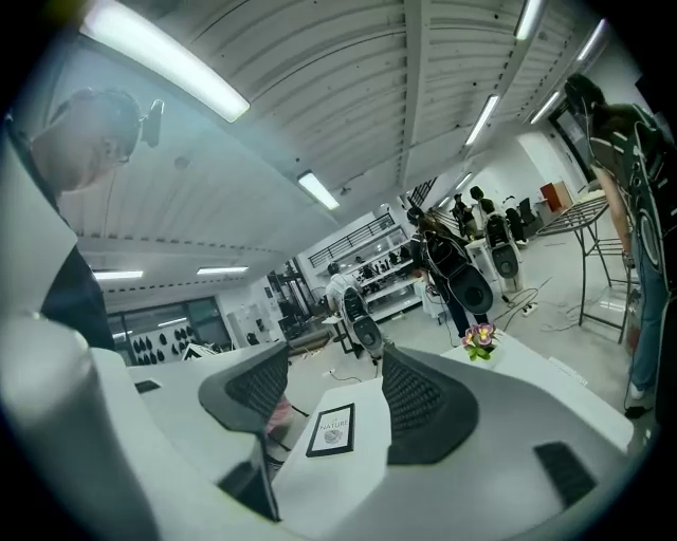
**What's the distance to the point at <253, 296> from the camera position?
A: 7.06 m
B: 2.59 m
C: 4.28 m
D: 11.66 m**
C

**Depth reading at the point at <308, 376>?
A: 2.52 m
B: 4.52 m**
A

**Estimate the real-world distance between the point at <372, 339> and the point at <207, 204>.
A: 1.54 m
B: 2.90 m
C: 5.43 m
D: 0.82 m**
B

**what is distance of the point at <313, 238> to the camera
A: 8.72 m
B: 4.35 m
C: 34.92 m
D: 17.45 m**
B

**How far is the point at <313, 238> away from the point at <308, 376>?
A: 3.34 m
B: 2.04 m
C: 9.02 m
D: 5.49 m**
A

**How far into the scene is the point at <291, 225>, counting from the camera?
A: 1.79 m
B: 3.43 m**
B

